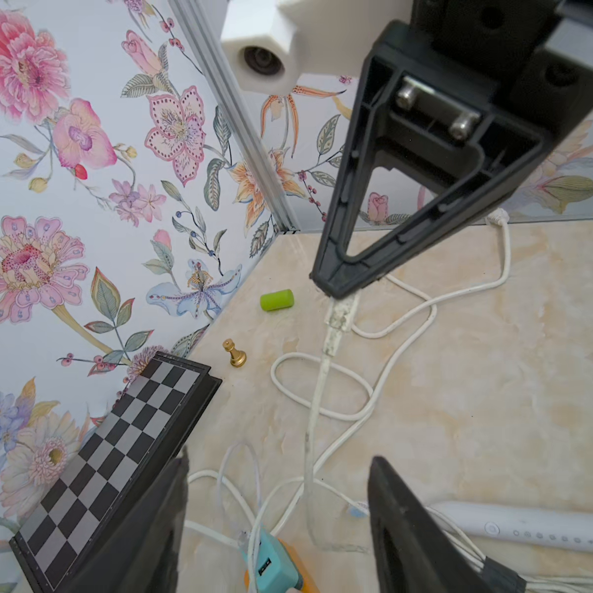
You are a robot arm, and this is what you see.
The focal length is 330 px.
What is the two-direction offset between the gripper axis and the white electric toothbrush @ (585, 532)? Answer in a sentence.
The alignment correction needed for the white electric toothbrush @ (585, 532) in the gripper's frame is 0.230 m to the right and 0.177 m down.
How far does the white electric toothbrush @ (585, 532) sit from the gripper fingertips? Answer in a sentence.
The gap between the jaw tips and the white electric toothbrush is about 0.302 m.
